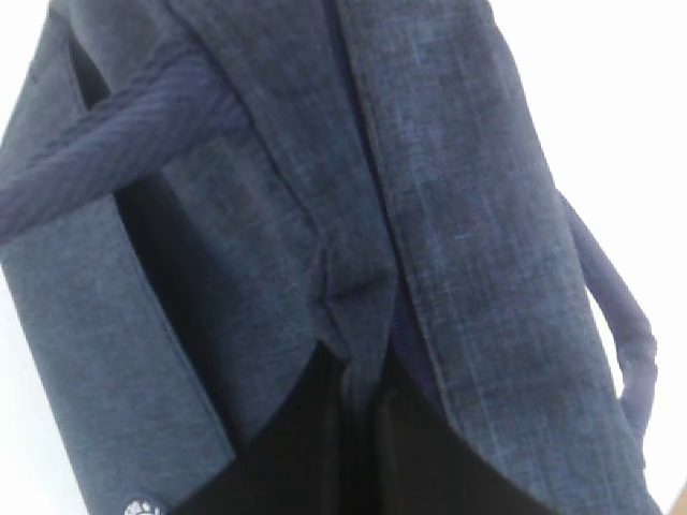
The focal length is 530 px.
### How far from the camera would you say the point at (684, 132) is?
I'd say 37.5 centimetres.

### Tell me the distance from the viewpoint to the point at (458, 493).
About 6.5 centimetres from the camera.

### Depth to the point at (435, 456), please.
It's roughly 7.4 centimetres from the lens.

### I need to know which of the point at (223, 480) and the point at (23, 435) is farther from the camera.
The point at (23, 435), by depth.

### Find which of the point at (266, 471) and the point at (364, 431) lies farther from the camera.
The more distant is the point at (364, 431).

